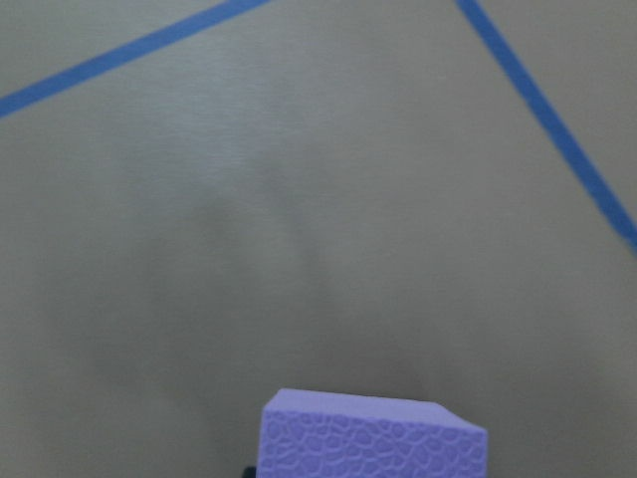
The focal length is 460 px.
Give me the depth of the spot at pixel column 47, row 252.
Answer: 209 mm
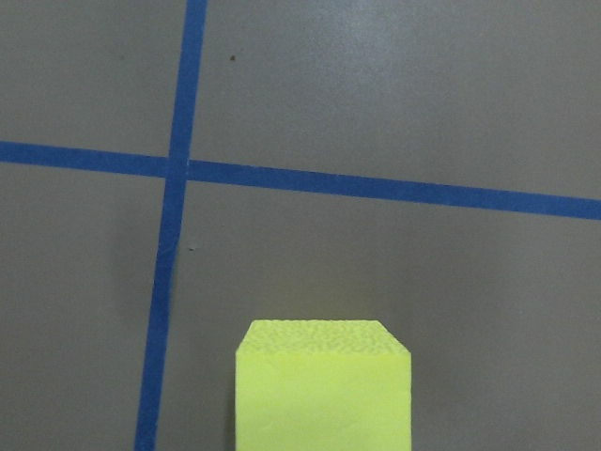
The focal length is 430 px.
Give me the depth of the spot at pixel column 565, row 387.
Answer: 212 mm
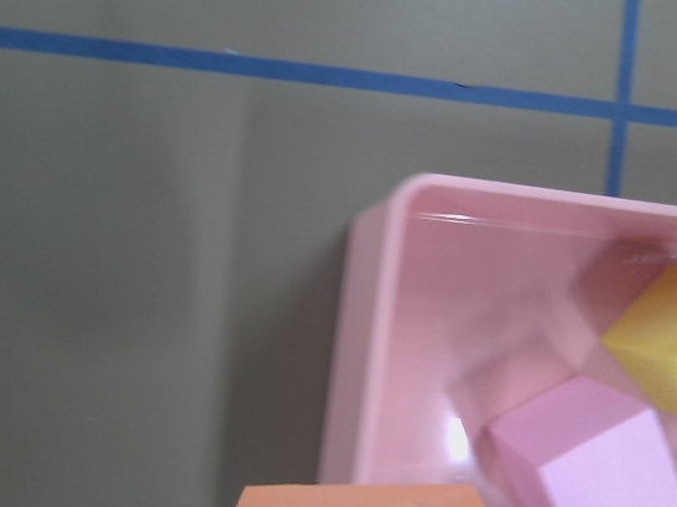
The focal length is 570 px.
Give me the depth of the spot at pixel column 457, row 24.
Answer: 321 mm
